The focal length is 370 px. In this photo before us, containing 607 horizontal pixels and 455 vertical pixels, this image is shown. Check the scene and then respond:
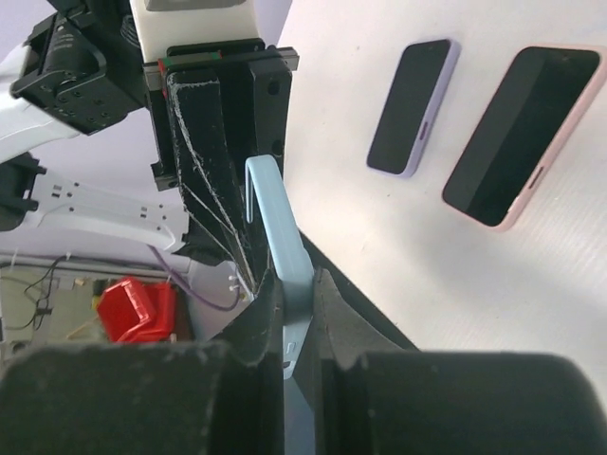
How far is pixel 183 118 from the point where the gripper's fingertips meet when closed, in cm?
9.3

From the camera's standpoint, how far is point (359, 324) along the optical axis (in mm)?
90

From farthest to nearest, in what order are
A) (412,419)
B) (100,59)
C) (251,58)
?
1. (100,59)
2. (251,58)
3. (412,419)

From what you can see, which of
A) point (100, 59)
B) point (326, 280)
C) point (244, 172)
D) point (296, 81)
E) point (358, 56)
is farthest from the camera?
point (296, 81)

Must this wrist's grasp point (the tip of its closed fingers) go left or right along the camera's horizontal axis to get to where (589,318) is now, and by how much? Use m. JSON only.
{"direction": "right", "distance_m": 0.194}

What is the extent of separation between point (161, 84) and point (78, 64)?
0.357ft

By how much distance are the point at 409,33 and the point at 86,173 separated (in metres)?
0.680

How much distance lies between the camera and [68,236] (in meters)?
0.790

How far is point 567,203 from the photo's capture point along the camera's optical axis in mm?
270

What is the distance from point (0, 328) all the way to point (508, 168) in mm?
894

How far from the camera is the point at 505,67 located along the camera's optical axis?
329 mm

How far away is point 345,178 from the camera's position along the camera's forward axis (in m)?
0.492

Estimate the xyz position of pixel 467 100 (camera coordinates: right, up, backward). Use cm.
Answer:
(15.7, 12.8, -35.6)

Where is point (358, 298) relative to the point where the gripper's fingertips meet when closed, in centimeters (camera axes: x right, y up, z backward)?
(6.4, -6.0, -28.7)

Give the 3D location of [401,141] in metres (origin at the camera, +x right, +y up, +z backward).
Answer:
(0.106, 0.099, -0.404)

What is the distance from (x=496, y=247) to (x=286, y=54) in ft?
0.760

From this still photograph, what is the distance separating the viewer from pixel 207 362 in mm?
33

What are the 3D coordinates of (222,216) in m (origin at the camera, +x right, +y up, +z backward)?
(-0.048, 0.009, -0.216)

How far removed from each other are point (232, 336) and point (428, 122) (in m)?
0.363

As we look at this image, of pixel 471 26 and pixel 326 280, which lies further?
pixel 471 26

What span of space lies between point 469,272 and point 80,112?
0.341 m

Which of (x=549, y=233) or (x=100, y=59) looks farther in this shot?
(x=549, y=233)

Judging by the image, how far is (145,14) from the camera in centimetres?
15.9

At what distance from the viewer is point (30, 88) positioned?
25.1 cm

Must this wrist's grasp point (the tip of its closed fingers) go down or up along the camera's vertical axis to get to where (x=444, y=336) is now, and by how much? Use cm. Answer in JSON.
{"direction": "down", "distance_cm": 7.8}

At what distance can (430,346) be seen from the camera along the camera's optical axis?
34.6 centimetres

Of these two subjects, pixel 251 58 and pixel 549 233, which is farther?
pixel 549 233
